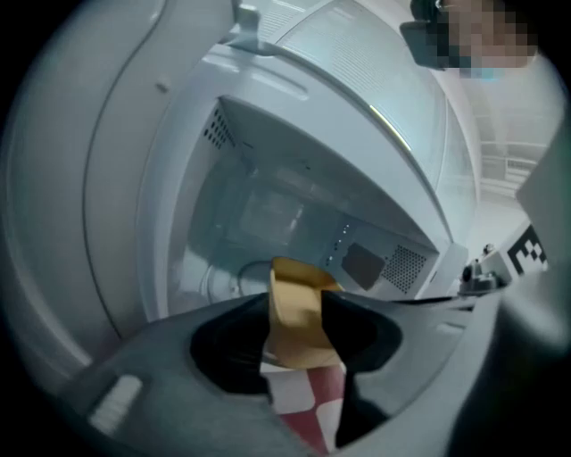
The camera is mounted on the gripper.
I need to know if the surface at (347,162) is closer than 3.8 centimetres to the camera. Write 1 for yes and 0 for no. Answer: 0
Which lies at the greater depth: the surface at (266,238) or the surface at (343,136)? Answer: The surface at (266,238)
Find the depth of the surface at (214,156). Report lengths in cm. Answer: Approximately 7.7 centimetres
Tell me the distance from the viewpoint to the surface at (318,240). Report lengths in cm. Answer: Approximately 39.7 centimetres
